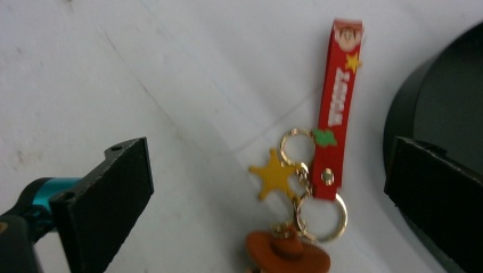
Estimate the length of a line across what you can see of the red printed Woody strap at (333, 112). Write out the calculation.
Actual span ≈ 10.5 cm
Endpoints: (320, 197), (348, 21)
Span in the image = √((348 - 320)² + (197 - 21)²) = 178 px
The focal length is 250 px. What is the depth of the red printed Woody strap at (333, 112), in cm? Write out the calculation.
Depth = focal length · actual span / span in the image = 250 · 10.5 / 178 = 14.7 cm
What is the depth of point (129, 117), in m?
0.158
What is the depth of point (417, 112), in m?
0.147
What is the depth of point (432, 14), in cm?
16.0
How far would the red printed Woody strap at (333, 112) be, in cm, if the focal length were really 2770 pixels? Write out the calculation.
Depth = focal length · actual span / span in the image = 2770 · 10.5 / 178 = 163.4 cm
